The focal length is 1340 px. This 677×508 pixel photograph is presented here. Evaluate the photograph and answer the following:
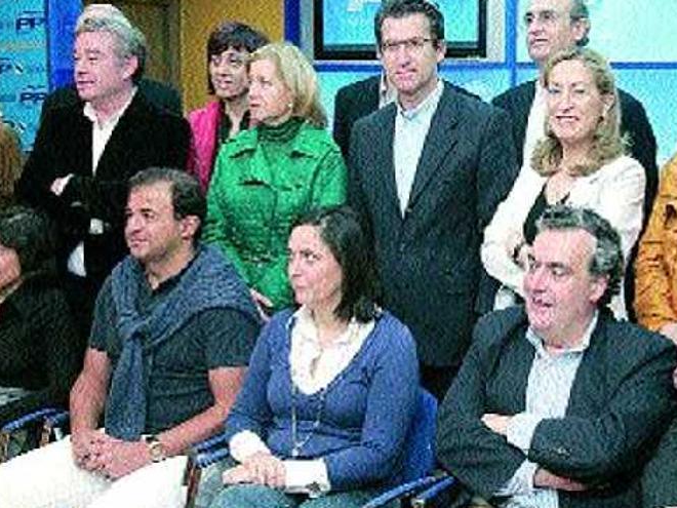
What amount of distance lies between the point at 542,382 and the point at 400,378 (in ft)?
1.06

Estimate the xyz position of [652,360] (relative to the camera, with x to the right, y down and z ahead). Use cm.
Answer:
(66, 22, 282)

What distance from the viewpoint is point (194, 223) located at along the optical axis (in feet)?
11.3

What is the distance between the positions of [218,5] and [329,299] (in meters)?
4.39

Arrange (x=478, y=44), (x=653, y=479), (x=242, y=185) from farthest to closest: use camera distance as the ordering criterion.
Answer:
(x=478, y=44) > (x=242, y=185) > (x=653, y=479)

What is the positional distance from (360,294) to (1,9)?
3.31m

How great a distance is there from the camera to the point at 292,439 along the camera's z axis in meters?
3.10

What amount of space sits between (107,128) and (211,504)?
124 cm

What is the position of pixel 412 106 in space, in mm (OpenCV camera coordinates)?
(197, -390, 3545)

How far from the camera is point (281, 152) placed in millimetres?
3607

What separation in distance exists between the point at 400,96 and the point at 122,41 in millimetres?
803

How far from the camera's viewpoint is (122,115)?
3.78 metres

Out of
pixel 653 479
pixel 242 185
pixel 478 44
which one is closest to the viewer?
pixel 653 479

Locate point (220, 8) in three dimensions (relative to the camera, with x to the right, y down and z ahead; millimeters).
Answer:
(-635, -1315, 7205)

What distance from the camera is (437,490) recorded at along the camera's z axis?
2.92m

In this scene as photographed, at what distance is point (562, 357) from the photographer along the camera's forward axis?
287cm

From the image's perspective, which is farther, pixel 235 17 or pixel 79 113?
pixel 235 17

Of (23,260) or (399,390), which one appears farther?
(23,260)

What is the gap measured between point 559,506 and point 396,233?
3.13 ft

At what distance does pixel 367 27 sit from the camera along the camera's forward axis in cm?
675

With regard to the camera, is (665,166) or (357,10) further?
(357,10)

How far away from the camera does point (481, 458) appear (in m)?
2.87

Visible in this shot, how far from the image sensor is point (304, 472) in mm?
2975
